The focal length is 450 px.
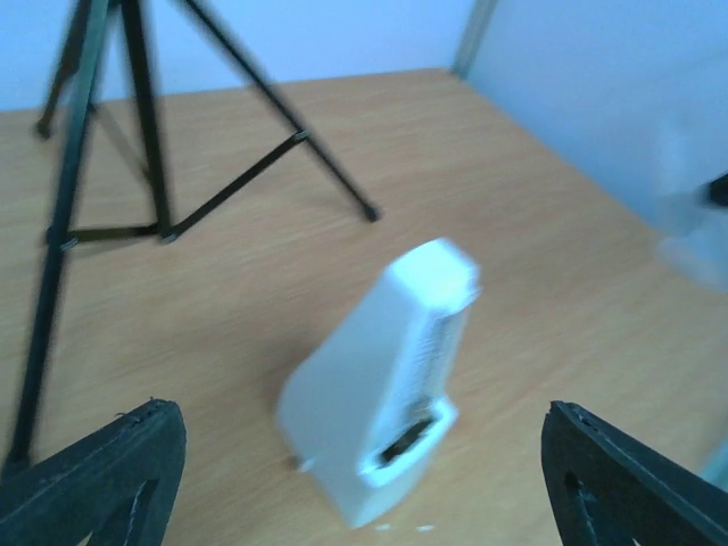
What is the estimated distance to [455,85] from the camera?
0.806m

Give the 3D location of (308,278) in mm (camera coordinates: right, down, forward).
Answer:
(-51, 8, 440)

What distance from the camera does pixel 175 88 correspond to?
607 millimetres

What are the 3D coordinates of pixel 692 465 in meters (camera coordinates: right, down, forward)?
(0.292, 0.173, 0.389)

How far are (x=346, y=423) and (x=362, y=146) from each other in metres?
0.438

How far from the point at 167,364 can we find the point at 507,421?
0.287 metres

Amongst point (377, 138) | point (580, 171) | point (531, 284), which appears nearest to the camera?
point (531, 284)

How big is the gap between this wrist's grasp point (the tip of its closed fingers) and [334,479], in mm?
226

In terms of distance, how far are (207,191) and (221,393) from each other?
24.1cm

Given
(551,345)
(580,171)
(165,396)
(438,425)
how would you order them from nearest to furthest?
(438,425), (165,396), (551,345), (580,171)

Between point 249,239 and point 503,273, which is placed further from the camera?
point 503,273

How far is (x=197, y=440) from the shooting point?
0.320 m

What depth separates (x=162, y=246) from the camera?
42.9 cm

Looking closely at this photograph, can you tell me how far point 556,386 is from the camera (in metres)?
0.415

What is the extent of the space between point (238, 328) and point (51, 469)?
0.330 metres

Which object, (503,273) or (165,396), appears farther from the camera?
(503,273)

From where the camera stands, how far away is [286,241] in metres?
0.467

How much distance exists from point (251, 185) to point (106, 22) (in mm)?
267

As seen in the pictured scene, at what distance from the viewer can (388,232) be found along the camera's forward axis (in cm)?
50.7

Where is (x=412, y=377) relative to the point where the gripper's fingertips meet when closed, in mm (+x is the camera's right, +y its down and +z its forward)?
(26, 21, 133)

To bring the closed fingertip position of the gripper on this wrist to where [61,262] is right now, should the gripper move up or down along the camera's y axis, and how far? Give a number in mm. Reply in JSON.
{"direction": "up", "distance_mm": 38}

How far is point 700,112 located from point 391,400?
627mm

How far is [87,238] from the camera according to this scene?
11.76 inches

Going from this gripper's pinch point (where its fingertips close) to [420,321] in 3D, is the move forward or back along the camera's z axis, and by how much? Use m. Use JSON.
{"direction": "forward", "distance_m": 0.103}

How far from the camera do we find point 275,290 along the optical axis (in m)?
0.423

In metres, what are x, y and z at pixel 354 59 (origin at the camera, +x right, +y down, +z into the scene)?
(-0.010, -0.351, 0.741)
